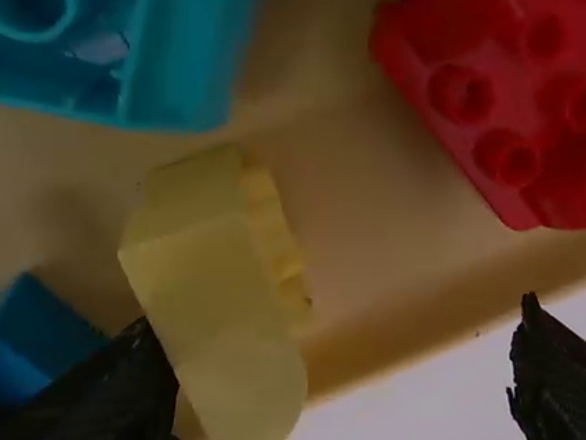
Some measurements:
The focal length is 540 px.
I need to move sideways to line up with the yellow block near [211, 283], and the move is 2.0 centimeters left.
For a straight-on approach to the dark blue block near [26, 340], shift the end effector 5.7 centimeters left and 0.2 centimeters down.
Distance from the claw tips to the turquoise block near [185, 15] is estimated at 6.0 centimeters.
For the jaws to reach the red blocks, they need to travel 2.3 centimeters right, 4.4 centimeters up and 1.5 centimeters forward.
